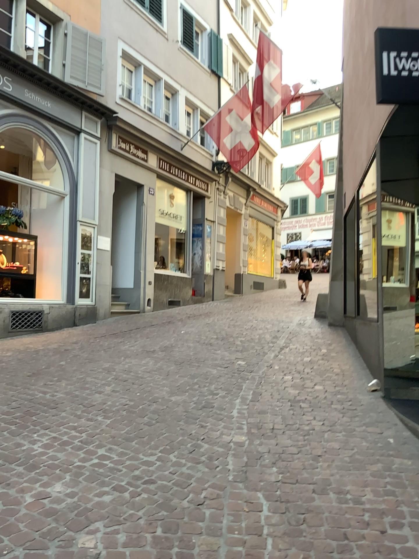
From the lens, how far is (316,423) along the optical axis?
363cm

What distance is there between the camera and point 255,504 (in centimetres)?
248

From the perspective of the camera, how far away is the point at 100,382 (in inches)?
181

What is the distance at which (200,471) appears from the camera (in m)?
2.82

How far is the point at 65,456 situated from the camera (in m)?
2.86

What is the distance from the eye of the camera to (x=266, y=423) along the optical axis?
12.0ft

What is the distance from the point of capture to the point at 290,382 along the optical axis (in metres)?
4.84

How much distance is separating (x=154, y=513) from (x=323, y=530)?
0.83m

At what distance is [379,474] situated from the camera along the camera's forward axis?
2812 mm

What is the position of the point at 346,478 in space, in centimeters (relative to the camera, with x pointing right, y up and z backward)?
(82, -121, -276)

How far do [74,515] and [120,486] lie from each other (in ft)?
1.11

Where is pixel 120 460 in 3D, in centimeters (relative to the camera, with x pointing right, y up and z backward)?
(-54, -115, -285)

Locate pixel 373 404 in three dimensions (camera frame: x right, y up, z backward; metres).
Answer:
(1.46, -1.16, -4.11)

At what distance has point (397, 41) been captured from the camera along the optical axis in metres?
2.78
